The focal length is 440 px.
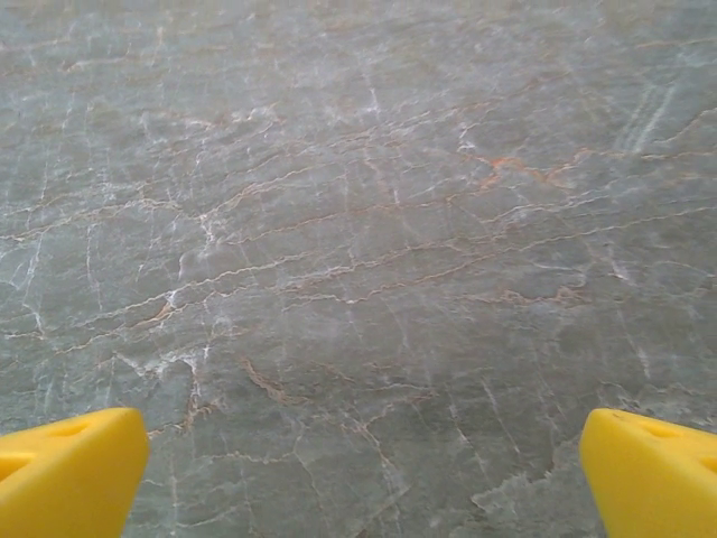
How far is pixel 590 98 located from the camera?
266 millimetres

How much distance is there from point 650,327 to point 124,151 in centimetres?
27.0

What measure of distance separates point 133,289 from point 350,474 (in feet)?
0.391

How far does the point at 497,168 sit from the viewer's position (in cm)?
23.0

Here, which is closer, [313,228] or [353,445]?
[353,445]

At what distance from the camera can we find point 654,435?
0.258 feet

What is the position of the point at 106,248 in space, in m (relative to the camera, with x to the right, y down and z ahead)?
(-0.118, -0.008, 0.201)

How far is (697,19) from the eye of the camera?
32.2 centimetres

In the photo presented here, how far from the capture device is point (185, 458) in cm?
14.7

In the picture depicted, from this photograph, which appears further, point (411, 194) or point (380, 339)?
point (411, 194)

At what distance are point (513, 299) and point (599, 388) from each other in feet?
0.148

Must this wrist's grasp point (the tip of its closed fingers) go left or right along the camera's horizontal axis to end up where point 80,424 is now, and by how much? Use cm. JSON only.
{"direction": "left", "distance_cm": 5.4}

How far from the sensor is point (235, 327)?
176mm

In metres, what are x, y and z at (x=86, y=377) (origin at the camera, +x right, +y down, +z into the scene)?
(-0.104, 0.042, 0.164)

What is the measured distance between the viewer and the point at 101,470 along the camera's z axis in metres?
0.078

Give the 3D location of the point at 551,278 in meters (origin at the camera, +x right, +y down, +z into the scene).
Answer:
(0.081, 0.006, 0.188)

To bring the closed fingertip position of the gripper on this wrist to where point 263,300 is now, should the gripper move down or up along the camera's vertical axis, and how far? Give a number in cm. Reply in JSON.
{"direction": "up", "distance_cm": 2.0}

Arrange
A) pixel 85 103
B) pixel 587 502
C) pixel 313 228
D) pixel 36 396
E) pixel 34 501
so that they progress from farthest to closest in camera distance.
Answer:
pixel 85 103 → pixel 313 228 → pixel 36 396 → pixel 587 502 → pixel 34 501

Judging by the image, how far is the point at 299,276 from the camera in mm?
190

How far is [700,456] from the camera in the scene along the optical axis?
0.071m

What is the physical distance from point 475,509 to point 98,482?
109mm

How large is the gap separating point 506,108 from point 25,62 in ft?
1.055

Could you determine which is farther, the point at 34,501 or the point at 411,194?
the point at 411,194

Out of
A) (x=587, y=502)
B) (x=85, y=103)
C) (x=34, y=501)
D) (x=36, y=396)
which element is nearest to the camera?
(x=34, y=501)

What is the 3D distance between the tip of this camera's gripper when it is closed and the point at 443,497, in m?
0.065

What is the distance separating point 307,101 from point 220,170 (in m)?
0.074

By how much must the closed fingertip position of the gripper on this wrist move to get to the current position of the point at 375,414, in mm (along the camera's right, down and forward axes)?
(4, 18, 62)
